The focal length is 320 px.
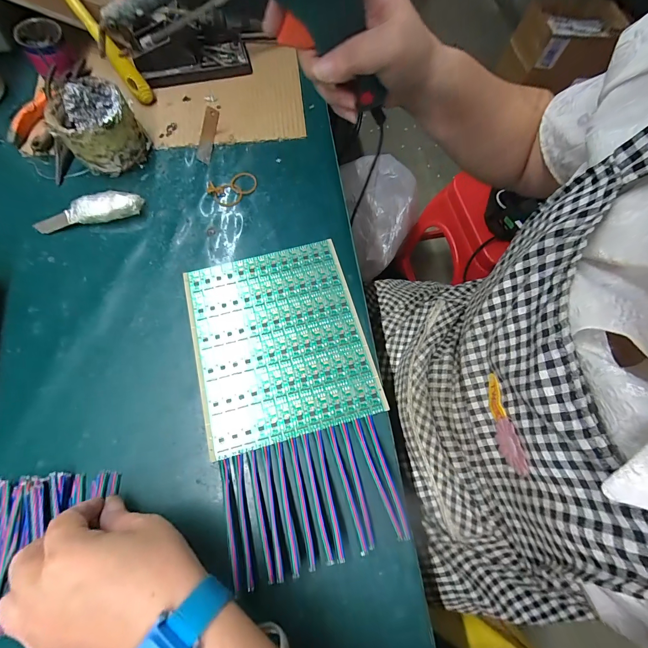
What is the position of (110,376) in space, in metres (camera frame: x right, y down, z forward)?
(-0.201, 0.049, 0.303)

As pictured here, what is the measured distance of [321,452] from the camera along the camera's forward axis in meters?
0.286

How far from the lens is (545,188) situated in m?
0.369

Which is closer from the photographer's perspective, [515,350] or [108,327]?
[515,350]

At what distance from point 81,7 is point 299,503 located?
600mm

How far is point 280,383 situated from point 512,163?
34.8 cm

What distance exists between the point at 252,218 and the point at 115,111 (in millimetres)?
181

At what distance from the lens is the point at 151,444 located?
0.287 meters

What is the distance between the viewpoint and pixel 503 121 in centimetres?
33.2

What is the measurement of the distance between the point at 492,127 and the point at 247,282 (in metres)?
0.300

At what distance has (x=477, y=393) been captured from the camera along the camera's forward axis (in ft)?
0.888

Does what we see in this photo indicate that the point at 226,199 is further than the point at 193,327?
Yes

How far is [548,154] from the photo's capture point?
324 millimetres

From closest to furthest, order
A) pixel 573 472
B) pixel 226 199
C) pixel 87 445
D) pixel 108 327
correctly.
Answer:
pixel 573 472 → pixel 87 445 → pixel 108 327 → pixel 226 199

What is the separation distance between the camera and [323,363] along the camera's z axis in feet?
1.026

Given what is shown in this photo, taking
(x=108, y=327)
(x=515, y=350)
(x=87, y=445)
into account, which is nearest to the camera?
(x=515, y=350)

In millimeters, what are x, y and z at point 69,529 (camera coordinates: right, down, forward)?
(-158, 128, 201)

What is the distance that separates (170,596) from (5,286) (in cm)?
35.7

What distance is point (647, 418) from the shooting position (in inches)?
5.48

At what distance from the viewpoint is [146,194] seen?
38.4cm

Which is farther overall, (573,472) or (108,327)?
(108,327)

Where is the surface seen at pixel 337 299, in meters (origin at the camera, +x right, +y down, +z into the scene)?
(0.014, -0.026, 0.337)

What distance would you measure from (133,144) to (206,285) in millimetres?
201
